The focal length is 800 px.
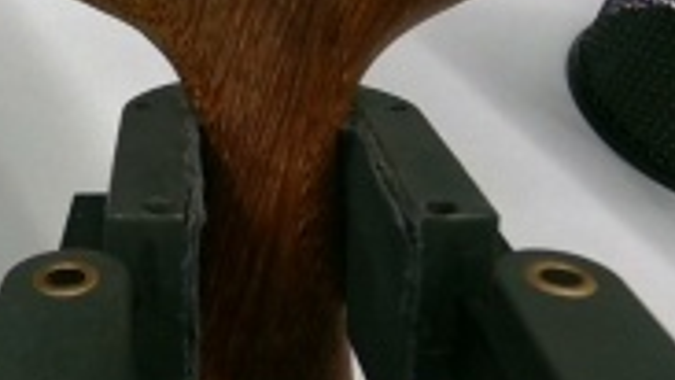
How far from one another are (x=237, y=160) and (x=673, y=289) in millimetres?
168

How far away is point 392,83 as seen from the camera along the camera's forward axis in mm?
246

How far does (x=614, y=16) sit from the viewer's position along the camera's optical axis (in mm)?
244

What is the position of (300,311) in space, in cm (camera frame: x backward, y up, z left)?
(-8.6, -1.3, 0.4)

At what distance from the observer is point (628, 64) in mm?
239

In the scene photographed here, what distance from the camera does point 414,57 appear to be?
0.842 ft

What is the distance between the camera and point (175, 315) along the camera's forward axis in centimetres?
6.8

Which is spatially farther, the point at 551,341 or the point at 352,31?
the point at 352,31

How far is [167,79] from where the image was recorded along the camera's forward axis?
22.7 centimetres

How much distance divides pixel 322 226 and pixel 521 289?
0.03 metres

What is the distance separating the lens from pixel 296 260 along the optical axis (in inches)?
3.41

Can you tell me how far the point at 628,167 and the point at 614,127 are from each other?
12 millimetres

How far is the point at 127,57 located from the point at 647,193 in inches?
5.98

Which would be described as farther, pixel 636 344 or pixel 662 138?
pixel 662 138

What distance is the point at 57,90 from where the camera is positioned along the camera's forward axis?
0.21 meters

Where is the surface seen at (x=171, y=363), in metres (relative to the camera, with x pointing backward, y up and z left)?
(-0.069, -0.015, 0.014)

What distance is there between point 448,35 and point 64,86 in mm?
125

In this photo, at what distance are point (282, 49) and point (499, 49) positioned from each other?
19.5 centimetres

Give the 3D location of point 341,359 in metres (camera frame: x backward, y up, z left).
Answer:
(-0.090, -0.018, 0.000)

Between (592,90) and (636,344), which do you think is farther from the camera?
(592,90)

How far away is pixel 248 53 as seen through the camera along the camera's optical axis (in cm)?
8.4

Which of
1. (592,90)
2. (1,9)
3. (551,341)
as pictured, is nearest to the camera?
(551,341)

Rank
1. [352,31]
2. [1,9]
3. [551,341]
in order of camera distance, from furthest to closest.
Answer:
[1,9] → [352,31] → [551,341]
